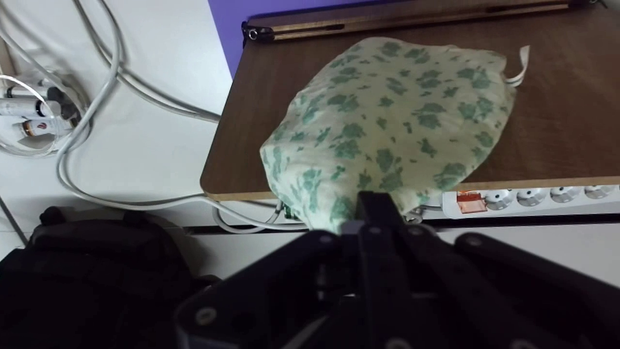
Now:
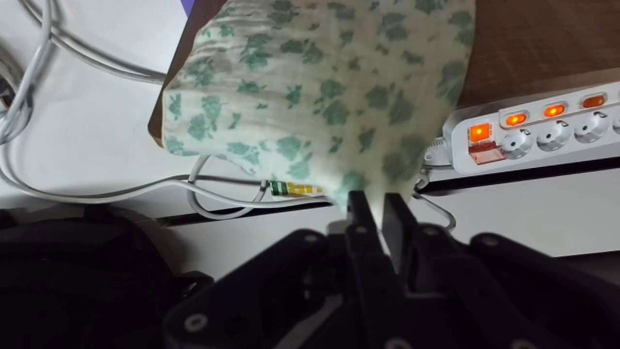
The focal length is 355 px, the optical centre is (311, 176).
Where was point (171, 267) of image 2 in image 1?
[191, 270]
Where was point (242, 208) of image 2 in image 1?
[256, 227]
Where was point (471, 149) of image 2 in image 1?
[458, 198]
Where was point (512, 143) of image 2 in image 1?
[496, 195]
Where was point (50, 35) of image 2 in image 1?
[116, 73]
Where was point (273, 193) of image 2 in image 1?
[286, 216]
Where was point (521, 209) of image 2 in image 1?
hidden
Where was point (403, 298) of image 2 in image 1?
on the gripper
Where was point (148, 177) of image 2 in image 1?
[181, 191]
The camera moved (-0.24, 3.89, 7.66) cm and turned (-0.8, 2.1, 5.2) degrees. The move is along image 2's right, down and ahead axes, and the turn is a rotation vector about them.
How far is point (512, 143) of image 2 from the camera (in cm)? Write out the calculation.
Same point in image 1: (496, 195)
Lens distortion: small
Corrected for the turn = (496, 195) rotated by (0.8, -2.1, -5.2) degrees = (480, 174)
Shift in x = 480 - 512 = -32 px
Pixels from centre = 480 - 311 = 169 px
Depth = (focal length * move right - pixels from centre * move ahead) / shift = (355 * (-0.24) - 169 * 7.66) / (-32) = (-85.2 - 1294.54) / (-32) = -1379.74 / (-32) = 43.1 cm
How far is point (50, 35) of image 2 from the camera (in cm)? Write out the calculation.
Same point in image 1: (116, 73)
Lens distortion: small
Corrected for the turn = (116, 73) rotated by (0.8, -2.1, -5.2) degrees = (89, 85)
Shift in y = 85 - 35 = 50 px
Pixels from centre = 85 - 176 = -91 px
Depth = (focal length * move down - pixels from centre * move ahead) / shift = (355 * 3.89 - (-91) * 7.66) / 50 = (1380.95 - (-697.06)) / 50 = 2078.01 / 50 = 41.6 cm
